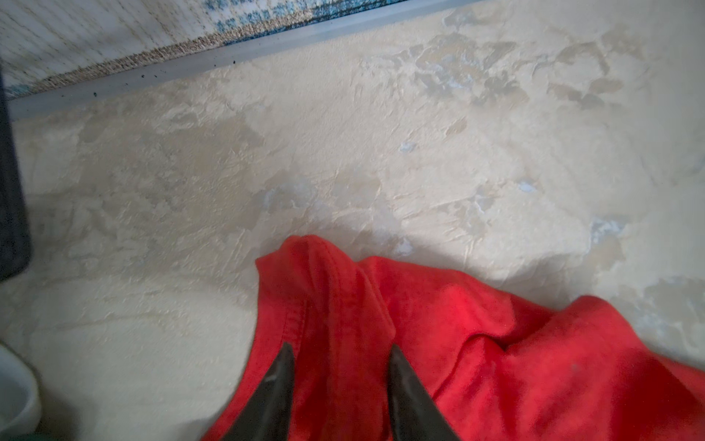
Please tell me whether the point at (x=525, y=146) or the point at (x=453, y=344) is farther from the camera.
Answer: point at (x=525, y=146)
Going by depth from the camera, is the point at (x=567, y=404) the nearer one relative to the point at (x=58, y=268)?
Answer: yes
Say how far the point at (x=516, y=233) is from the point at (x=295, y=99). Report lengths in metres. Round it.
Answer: 0.15
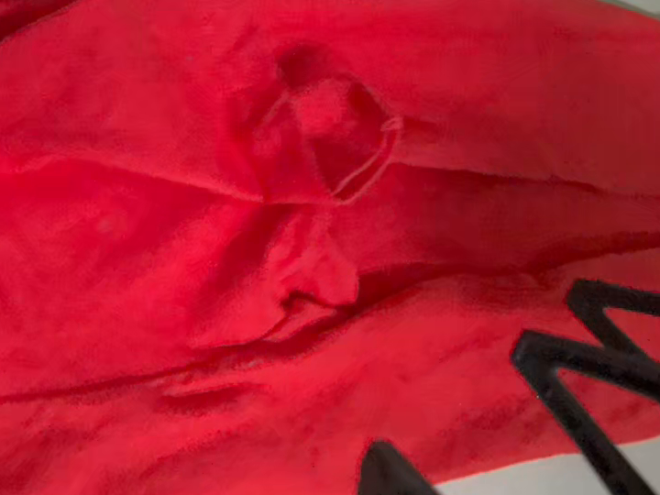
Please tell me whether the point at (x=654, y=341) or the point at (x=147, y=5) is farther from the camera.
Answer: point at (x=654, y=341)
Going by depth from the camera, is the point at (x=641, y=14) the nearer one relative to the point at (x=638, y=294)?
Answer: no
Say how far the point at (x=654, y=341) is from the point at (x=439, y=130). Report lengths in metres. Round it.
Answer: 0.22
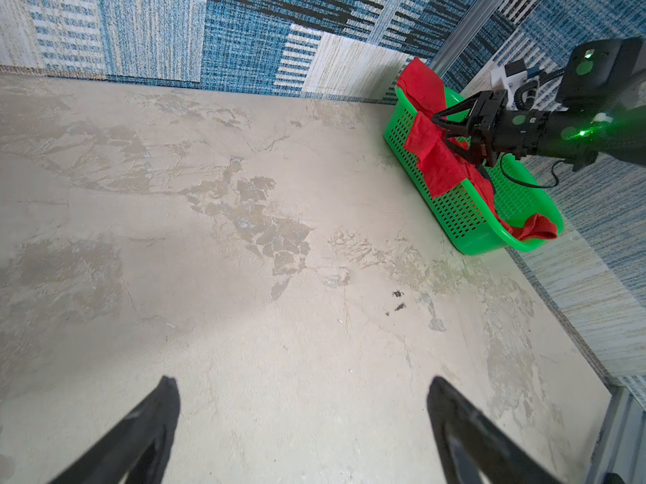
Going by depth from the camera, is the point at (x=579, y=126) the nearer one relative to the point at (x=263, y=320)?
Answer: no
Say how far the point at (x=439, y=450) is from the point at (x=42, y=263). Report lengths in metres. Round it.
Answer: 0.32
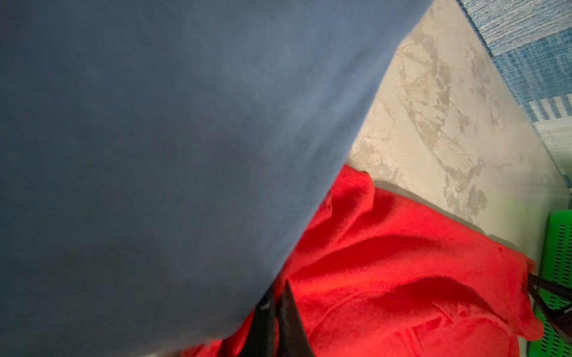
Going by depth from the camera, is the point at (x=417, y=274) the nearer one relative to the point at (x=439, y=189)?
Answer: yes
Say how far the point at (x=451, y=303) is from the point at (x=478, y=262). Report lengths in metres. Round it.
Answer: 0.08
